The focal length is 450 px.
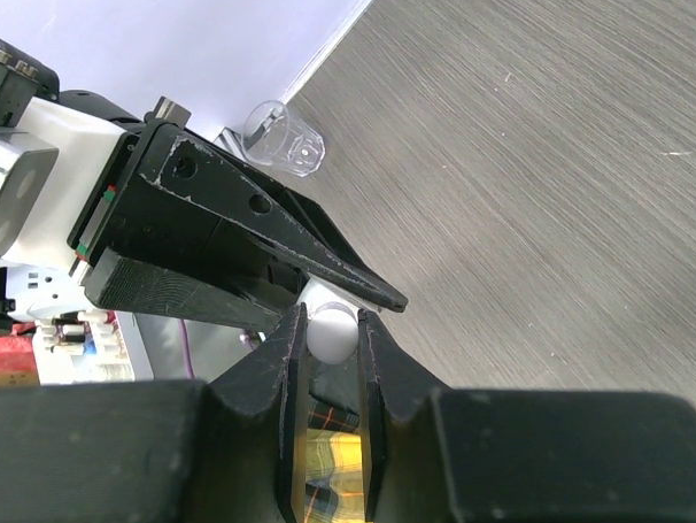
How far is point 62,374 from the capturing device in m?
0.84

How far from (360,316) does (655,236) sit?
0.39m

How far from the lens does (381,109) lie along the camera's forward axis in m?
0.59

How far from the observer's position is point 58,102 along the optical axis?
0.20 metres

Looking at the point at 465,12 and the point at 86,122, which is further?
the point at 465,12

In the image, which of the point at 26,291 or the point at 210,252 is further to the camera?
the point at 26,291

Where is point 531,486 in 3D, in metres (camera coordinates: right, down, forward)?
(0.012, 0.015, 0.030)

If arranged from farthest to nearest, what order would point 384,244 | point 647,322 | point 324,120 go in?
point 324,120, point 384,244, point 647,322

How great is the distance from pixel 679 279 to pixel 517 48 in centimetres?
29.4

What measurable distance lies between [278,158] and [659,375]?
49.8 cm

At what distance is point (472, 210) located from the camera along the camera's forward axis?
0.50 meters

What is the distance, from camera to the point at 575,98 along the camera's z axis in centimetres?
46.0

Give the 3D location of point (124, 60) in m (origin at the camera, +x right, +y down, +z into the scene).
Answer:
(-0.295, -0.266, 0.589)

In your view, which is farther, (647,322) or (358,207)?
(358,207)

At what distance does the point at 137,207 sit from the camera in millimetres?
169

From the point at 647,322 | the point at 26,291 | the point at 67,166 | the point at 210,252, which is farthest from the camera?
the point at 26,291

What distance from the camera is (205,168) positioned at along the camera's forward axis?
165 millimetres

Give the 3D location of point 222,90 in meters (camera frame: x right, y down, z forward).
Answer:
(-0.195, -0.266, 0.695)

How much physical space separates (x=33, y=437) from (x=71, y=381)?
949mm

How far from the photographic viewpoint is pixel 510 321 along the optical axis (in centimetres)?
46.3

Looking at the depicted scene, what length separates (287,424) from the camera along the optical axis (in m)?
0.07

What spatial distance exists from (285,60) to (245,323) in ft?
2.03

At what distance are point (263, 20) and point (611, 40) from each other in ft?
1.47
